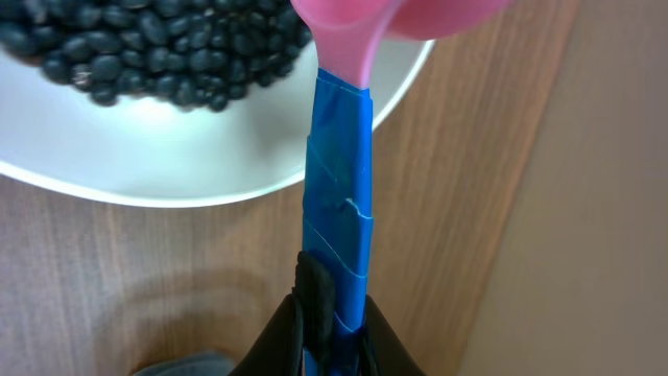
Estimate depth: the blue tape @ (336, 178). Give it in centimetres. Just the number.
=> 7.5
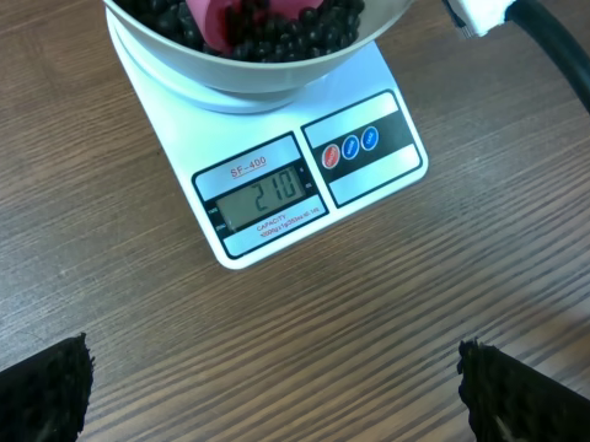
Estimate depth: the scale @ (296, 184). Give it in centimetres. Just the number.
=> 24.4
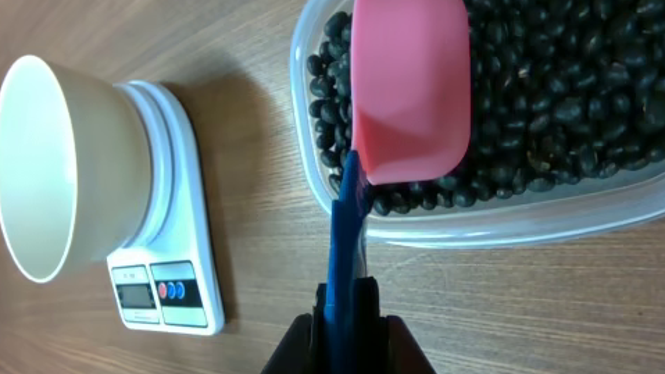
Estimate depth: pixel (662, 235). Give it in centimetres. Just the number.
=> 17.9
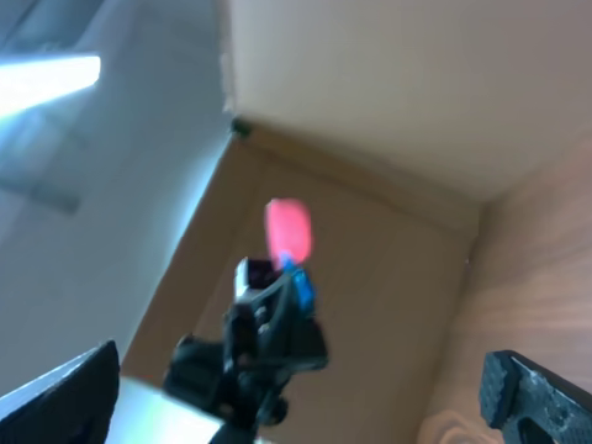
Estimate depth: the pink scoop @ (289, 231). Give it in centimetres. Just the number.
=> 39.4
